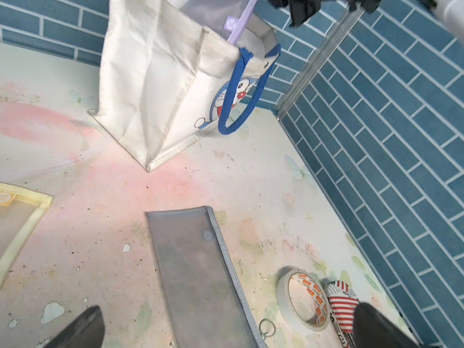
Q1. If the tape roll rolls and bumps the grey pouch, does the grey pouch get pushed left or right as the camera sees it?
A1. left

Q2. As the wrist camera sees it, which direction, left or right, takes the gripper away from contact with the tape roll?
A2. left

